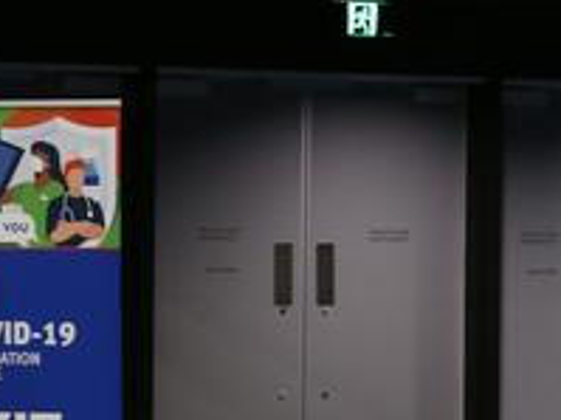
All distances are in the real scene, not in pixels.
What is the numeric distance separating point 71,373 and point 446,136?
4.66 metres

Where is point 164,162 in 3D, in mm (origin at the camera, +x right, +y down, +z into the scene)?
(-588, -246, 14659)

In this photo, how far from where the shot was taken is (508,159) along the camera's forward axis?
1503cm

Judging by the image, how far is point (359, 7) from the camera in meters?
13.9

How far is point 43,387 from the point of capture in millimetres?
10723

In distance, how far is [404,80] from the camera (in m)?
14.9

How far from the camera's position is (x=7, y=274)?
10814 millimetres

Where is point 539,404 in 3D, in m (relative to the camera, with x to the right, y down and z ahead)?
(1.37, 1.03, 15.06)

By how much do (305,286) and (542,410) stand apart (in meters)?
1.45

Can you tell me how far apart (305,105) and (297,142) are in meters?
0.20

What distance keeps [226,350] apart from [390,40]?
180 cm

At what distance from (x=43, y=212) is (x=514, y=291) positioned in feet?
15.5

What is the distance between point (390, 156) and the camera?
14868 mm

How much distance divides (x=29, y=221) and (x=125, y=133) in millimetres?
3679

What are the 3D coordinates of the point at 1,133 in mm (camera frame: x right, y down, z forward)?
(-1043, -287, 10813)

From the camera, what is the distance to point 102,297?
1068 cm

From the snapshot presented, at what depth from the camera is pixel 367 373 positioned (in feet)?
48.9

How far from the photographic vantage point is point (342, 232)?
14.8m
